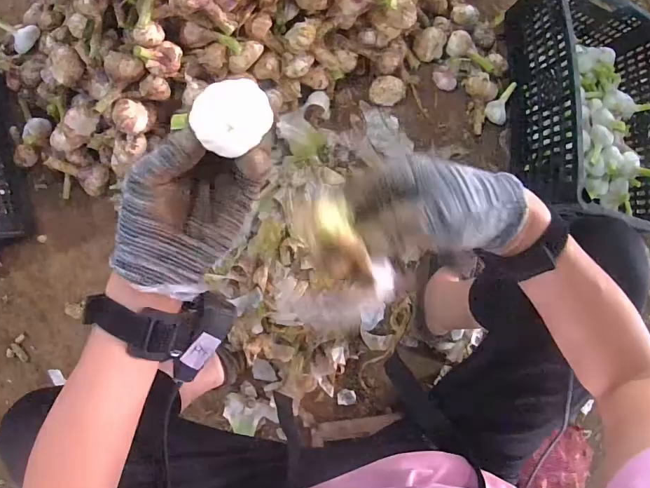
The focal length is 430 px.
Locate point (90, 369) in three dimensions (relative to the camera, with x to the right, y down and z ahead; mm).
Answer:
(-154, 83, 245)

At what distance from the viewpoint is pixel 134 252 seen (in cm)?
25.4

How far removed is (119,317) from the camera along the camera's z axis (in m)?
0.260

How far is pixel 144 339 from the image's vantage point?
10.36 inches

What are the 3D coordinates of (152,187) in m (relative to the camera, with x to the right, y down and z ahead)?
(-0.102, -0.035, 0.243)

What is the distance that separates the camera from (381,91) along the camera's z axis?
704 mm

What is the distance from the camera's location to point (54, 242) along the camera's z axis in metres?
0.665

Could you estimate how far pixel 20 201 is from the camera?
62.4 cm

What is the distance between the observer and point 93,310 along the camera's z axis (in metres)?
0.261

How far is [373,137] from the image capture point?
749 mm

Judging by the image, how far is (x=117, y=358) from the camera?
25.4 centimetres

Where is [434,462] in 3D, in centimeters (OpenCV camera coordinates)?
(12.6, 22.7, 40.9)
